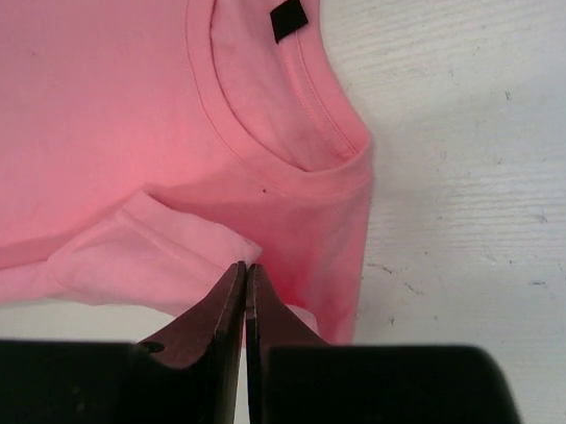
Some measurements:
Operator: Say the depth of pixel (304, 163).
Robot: about 24.4 cm
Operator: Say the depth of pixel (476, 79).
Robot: about 20.9 cm
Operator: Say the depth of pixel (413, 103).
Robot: about 22.0 cm
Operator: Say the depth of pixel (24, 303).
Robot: about 35.8 cm
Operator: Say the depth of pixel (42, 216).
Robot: about 32.1 cm
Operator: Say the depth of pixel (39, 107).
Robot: about 29.3 cm
